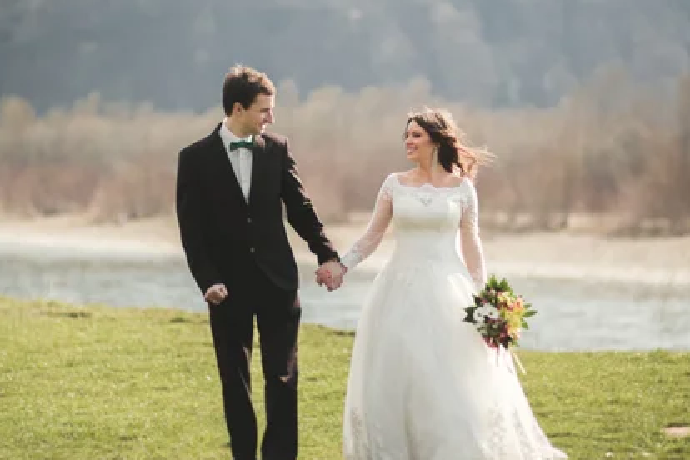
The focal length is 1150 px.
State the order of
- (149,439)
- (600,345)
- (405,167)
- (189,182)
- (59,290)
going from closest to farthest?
(189,182) → (149,439) → (600,345) → (59,290) → (405,167)

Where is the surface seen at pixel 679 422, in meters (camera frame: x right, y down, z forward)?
(3.25, 1.87, 11.19)

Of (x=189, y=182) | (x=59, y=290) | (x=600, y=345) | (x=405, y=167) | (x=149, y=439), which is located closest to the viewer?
(x=189, y=182)

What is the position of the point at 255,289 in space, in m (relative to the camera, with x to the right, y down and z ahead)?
(-0.65, 0.43, 8.42)

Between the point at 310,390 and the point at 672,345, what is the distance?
45.8 feet

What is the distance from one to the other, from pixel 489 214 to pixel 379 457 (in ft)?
188

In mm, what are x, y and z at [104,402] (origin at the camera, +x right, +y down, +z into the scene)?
(-2721, 1948, 12997)

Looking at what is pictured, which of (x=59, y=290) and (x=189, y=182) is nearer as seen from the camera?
(x=189, y=182)

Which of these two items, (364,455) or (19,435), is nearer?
(364,455)

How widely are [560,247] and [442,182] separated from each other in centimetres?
5095

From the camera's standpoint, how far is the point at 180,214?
8384 mm

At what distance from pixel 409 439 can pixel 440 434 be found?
0.30 meters

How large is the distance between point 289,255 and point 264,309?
1.44 feet

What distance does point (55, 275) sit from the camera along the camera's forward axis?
48617 millimetres

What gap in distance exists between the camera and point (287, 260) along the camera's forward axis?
28.0ft

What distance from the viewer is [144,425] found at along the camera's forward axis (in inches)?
461

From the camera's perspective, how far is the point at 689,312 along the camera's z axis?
33.7 metres

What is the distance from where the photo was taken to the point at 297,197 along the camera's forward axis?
8.67 meters

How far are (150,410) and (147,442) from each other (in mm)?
1644

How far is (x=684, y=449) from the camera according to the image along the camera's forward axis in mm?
10120

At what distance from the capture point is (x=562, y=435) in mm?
10833

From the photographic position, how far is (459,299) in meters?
8.62

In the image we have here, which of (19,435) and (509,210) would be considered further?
(509,210)
